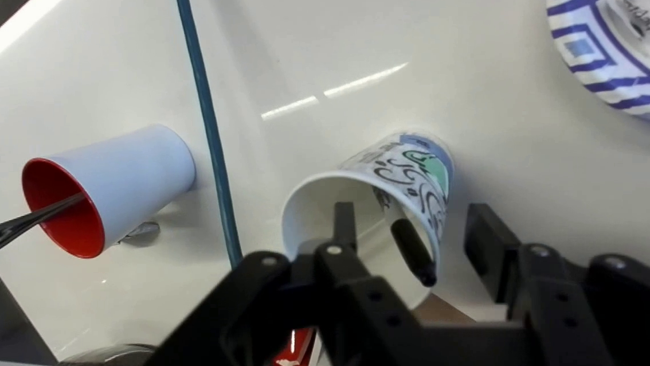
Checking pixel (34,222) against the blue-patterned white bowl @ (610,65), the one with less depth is the blue-patterned white bowl @ (610,65).
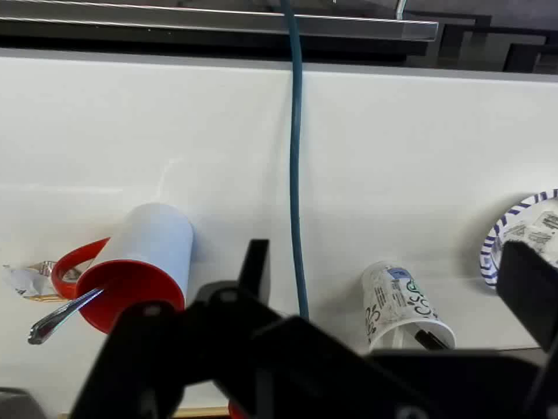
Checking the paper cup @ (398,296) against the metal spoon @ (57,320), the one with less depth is the metal spoon.
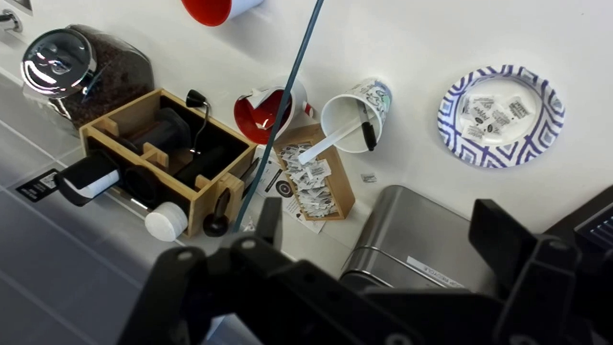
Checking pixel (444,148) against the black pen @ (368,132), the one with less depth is the black pen @ (368,132).
